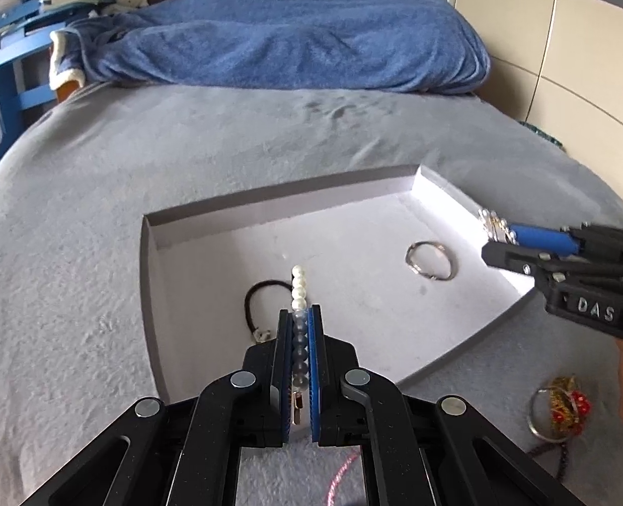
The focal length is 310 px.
### Point <169, 59>: how much farther than point <135, 466>, in centimetres?
61.3 centimeters

### From where this photo was taken, how far away is point <356, 187>, in centimetres?
30.7 centimeters

### Could you check which is nearer to the camera, point <178, 390> or point <514, 138>?
point <178, 390>

### How far away does point <245, 251> sit from the point where this was shot, in centimetres?
25.3 centimeters

### What's the camera's distance to point <356, 393>, in centimetres?
7.5 centimeters

